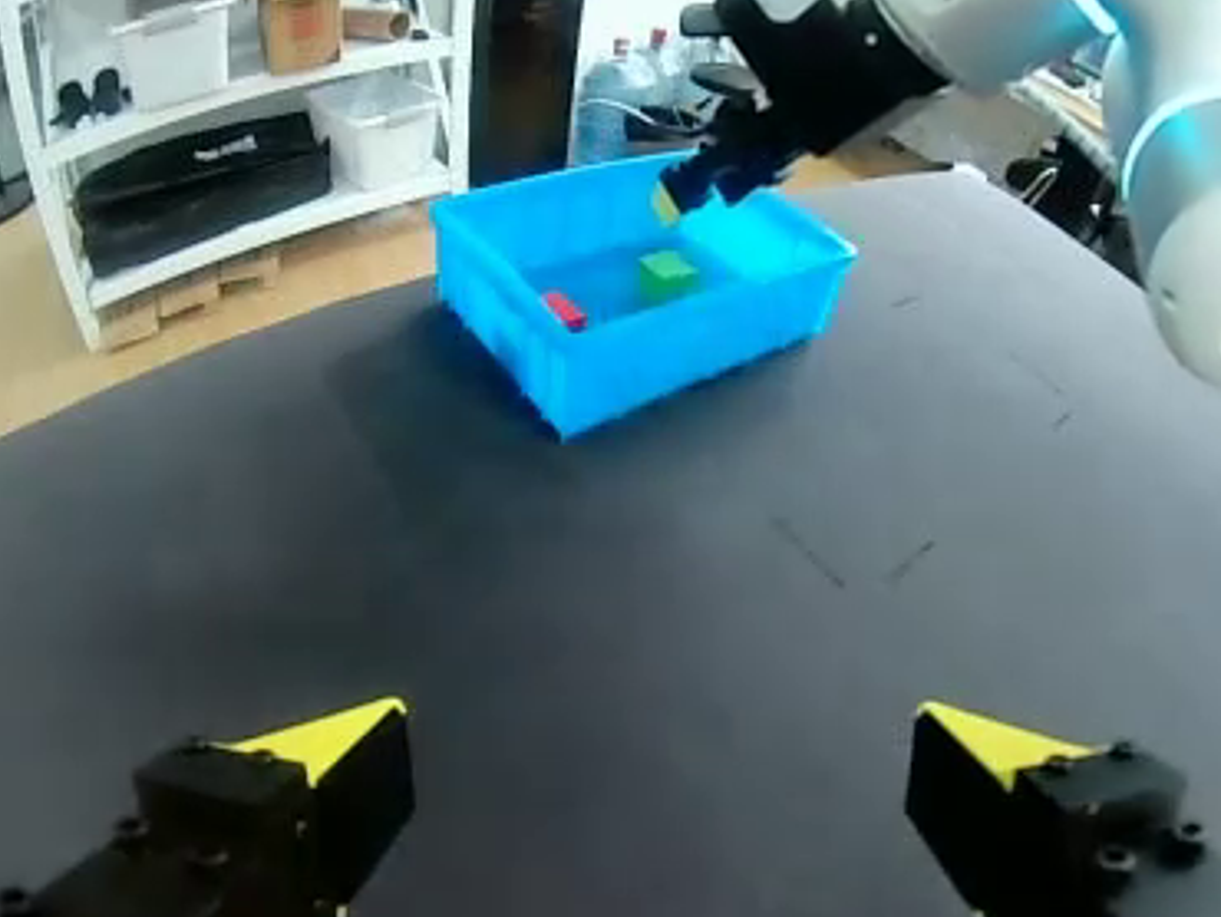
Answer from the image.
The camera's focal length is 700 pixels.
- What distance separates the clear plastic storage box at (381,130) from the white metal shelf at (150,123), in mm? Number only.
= 628
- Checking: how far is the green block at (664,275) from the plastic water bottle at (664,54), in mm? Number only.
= 2161
